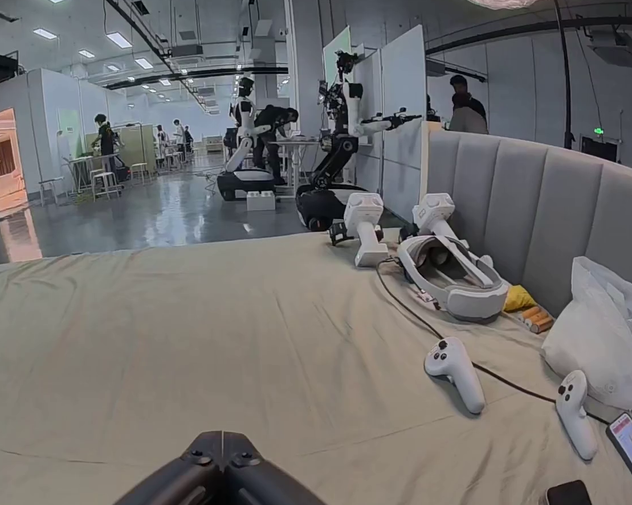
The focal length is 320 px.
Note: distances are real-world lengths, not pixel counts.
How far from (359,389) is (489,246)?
2.033 ft

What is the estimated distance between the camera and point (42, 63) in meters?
4.49

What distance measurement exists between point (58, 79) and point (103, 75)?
1.05 m

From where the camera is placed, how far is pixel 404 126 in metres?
2.85

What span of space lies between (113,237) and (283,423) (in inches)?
121.65

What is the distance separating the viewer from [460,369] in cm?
42.6

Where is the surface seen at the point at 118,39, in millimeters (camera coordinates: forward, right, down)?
(5082, -3727, -4760)

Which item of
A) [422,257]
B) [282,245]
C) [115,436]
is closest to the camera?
[115,436]

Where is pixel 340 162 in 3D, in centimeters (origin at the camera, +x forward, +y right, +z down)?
(269.3, 22.6, -75.0)

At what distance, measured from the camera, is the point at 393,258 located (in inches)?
32.28

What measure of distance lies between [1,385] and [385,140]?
3.57m

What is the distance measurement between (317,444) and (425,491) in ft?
0.45

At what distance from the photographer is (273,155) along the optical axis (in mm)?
4163

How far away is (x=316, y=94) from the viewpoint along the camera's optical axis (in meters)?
5.42

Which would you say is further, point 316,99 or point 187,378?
point 316,99

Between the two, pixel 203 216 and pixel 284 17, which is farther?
pixel 284 17

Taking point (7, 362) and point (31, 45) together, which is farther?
point (31, 45)

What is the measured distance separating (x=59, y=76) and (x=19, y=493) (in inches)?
314.43

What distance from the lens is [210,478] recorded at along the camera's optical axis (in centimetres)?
7.1

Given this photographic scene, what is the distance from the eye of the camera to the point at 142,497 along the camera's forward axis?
0.178ft

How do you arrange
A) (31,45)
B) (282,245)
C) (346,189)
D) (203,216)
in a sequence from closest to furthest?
(282,245) < (346,189) < (203,216) < (31,45)

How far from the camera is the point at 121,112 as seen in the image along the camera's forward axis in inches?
226.92

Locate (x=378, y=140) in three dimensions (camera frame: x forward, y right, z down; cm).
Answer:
(352.9, 74.1, -123.8)
